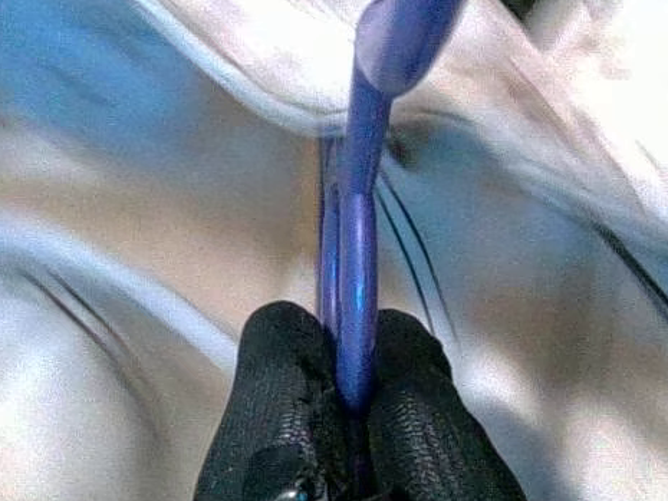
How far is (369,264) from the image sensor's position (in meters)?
0.077

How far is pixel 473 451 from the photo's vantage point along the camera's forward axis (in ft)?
0.211

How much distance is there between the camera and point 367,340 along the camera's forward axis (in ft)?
0.241

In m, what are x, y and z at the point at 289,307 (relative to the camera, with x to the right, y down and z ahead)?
(-0.007, 0.009, 0.088)

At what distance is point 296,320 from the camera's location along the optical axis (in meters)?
0.083

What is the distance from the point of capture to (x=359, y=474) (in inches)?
2.66

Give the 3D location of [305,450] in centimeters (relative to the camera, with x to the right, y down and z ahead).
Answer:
(-0.3, 2.1, 6.0)

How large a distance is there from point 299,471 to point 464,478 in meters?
0.017

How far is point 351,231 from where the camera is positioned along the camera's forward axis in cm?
7.9

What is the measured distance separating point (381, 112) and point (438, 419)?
36 mm

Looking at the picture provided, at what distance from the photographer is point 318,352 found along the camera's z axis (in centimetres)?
7.6

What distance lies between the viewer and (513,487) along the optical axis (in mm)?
65

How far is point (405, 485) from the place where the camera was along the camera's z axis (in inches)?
2.38

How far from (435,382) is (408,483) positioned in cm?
1.5

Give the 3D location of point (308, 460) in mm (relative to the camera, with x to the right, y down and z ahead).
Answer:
(-3, 22, 59)
